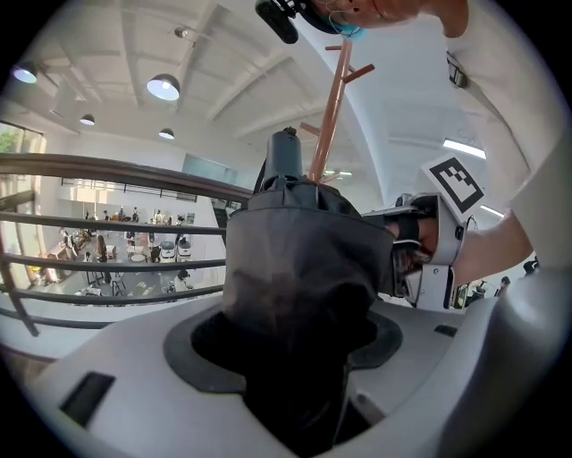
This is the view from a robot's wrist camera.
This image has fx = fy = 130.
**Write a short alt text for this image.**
Fisheye view of a dark fabric item close to a gripper, with a railing and a bright, high-ceilinged room behind it.

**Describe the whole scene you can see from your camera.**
A black fabric item with a dark cylindrical part at its top fills the middle of the view, just beyond the pale gripper. A person in a white top leans in from the upper right, near a reddish-brown stand with pegs and a device bearing a black-and-white square marker. To the left, a dark railing overlooks a bright, busy room with hanging round lamps and windows.

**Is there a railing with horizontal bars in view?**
Yes, a dark railing with horizontal bars runs along the left side.

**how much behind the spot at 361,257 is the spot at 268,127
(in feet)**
14.5 ft

